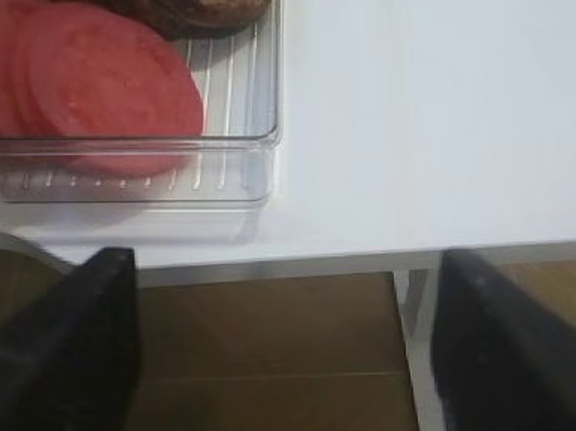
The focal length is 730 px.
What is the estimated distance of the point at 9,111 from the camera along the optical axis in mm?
292

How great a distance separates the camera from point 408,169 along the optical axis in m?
0.332

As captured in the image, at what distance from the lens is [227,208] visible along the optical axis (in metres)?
0.323

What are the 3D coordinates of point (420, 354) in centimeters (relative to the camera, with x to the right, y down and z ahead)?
(20.3, 21.2, 114.5)

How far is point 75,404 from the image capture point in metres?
0.098

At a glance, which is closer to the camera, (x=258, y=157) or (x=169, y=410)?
(x=258, y=157)

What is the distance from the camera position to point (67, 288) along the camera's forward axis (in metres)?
0.101

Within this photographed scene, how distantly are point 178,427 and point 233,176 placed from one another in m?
0.848

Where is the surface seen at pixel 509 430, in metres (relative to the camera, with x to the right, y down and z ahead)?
(0.027, 0.026, 0.093)

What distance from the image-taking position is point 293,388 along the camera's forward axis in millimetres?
1126

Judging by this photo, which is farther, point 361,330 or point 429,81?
point 361,330

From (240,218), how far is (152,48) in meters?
0.091

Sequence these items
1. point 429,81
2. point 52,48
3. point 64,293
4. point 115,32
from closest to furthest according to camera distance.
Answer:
point 64,293 → point 52,48 → point 115,32 → point 429,81

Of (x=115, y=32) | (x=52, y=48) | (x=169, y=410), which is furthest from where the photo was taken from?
(x=169, y=410)

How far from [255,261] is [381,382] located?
861 millimetres

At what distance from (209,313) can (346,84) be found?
879 millimetres

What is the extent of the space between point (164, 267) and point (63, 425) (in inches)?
8.48

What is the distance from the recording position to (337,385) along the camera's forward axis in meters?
1.126

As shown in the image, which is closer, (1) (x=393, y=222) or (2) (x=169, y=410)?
(1) (x=393, y=222)

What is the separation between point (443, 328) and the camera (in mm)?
120

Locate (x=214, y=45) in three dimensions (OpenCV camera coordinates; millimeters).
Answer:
(-39, -89, 374)

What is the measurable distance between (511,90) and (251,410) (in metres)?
0.848

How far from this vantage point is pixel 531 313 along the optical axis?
0.095 metres
